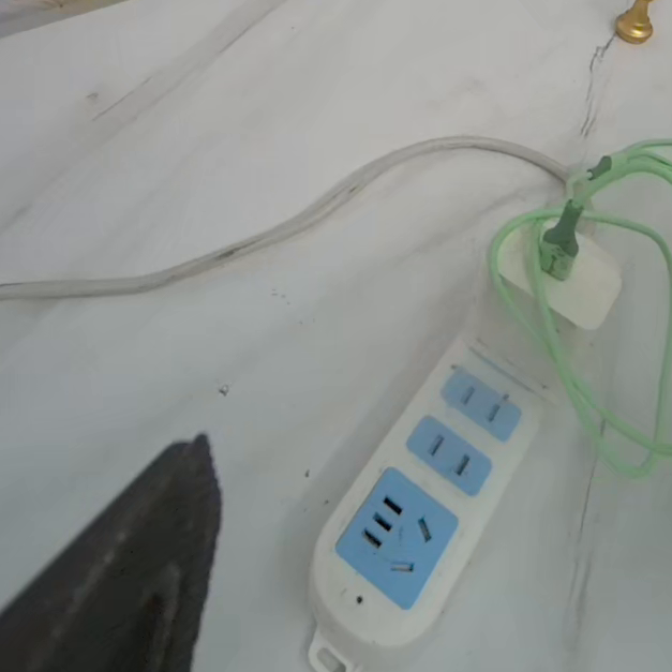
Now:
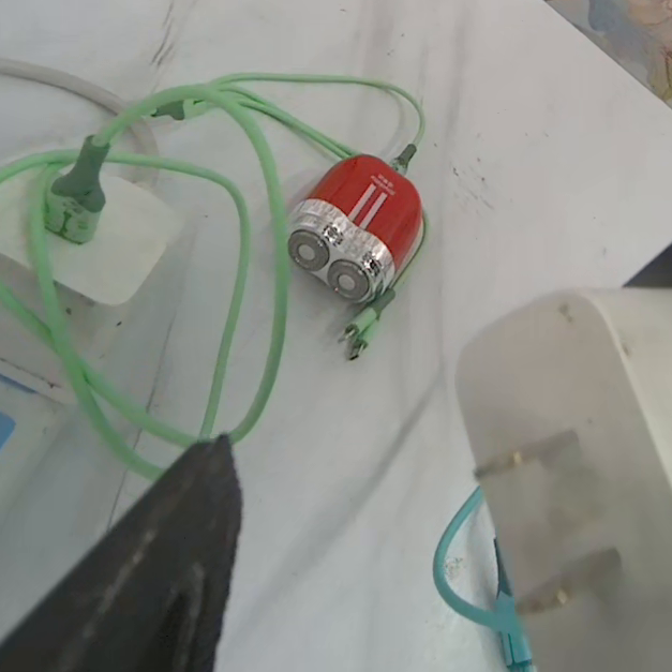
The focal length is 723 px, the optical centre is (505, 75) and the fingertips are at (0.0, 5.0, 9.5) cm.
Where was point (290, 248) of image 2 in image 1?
out of view
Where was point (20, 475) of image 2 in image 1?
[527, 451]
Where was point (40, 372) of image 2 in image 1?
[535, 376]
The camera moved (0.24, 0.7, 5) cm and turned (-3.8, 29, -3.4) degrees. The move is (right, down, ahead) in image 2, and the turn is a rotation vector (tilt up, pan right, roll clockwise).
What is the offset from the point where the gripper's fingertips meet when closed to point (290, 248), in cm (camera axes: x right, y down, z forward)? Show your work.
Same point in image 1: out of view, so can't triangulate
Depth by eye: about 33.8 cm
Right of the camera: about -10.0 cm
Down from the camera: about 7.6 cm
Offset = (right, down, depth) - fingertips = (-10.0, 7.6, 33.8) - (0.0, 5.0, 9.5) = (-10.0, 2.6, 24.3) cm
Between the fingers? no
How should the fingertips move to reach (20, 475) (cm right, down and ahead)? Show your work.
Same point in image 1: (527, 451)
Lens distortion: small
Without the rotation = (527, 451) rotated by (3.8, -29, 3.4) degrees = (114, 424)
Disparity in x = 114 - 20 = 94 px
Pixels from centre = 114 - 505 = -391 px
Depth = (focal length * move right - pixels from centre * move ahead) / disparity = (723 * 0.24 - (-391) * 5) / 94 = (173.52 - (-1955)) / 94 = 2128.52 / 94 = 22.6 cm
Right of the camera: about -15.1 cm
Down from the camera: about 11.7 cm
Offset = (right, down, depth) - fingertips = (-15.1, 11.7, 22.6) - (0.0, 5.0, 9.5) = (-15.1, 6.7, 13.1) cm
Between the fingers? no
